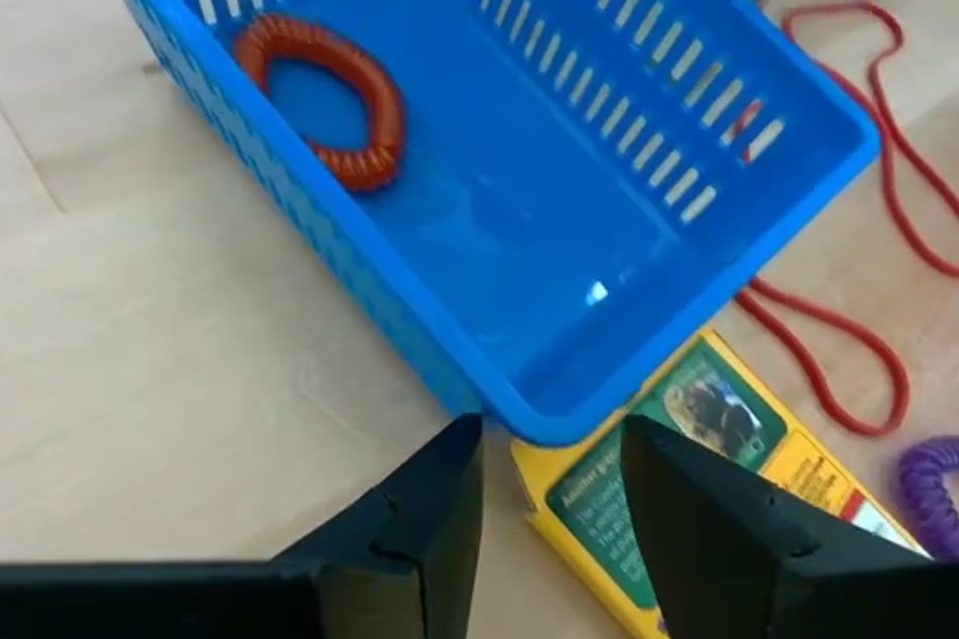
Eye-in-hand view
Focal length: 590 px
How far in front of the tool tip does the blue basket at (x=514, y=201) sit along the gripper's axis, ignoring sideways offset, in inches? A rough figure will do. Digits only. Answer: 3
How far to the side of the end effector does the yellow packet at (x=746, y=413) lie, in inches? A rough figure will do. Digits only. Use signs: + is left. Answer: -2
Please check if the fingers are aligned to the blue basket at (x=514, y=201) within 0.6 in. Answer: no
